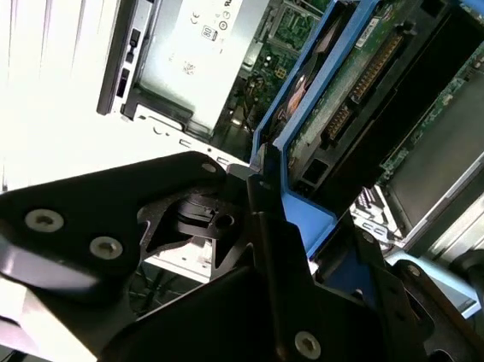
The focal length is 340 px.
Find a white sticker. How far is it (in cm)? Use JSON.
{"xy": [203, 26], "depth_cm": 27.3}
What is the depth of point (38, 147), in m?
0.517
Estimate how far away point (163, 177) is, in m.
0.095
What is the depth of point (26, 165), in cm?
53.5
